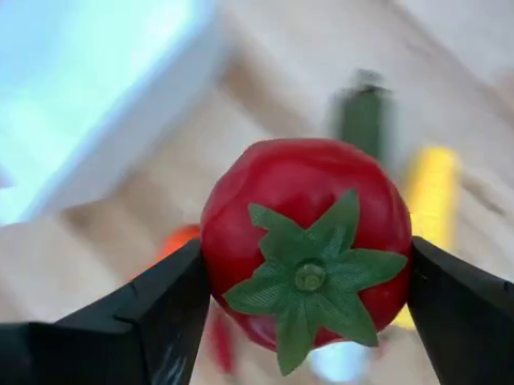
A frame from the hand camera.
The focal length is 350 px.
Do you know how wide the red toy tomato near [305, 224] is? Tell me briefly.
Approximately 5.5 centimeters.
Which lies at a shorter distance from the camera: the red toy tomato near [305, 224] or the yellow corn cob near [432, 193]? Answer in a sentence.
It's the red toy tomato.
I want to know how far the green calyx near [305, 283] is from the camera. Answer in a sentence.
I'd estimate 8.2 centimeters.
